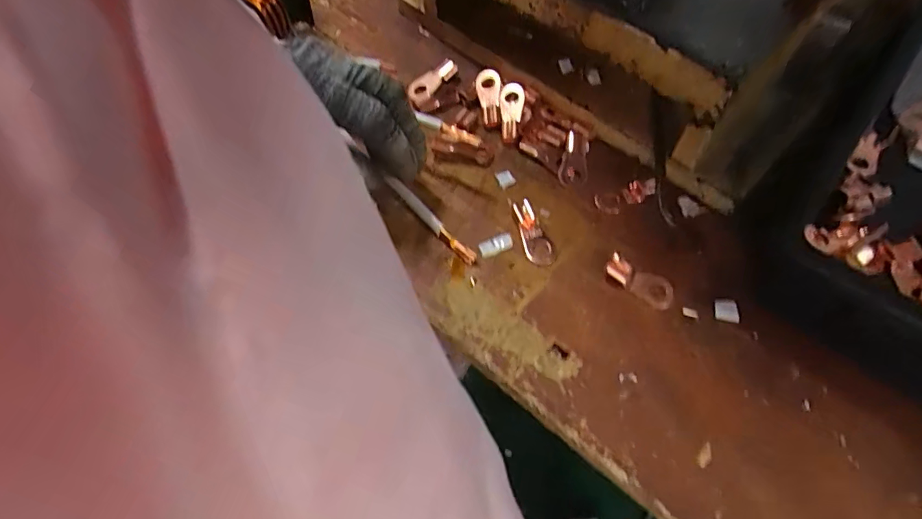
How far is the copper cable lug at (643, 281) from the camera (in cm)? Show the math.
Edge pixels: (608, 260), (672, 301)
True size ≈ 4.4 cm
Size in the image = √((672 - 608)² + (301 - 260)²) = 76 px
Focal length ≈ 500 px
Depth = focal length · true size / size in the image = 500 · 4.4 / 76 = 28.9 cm
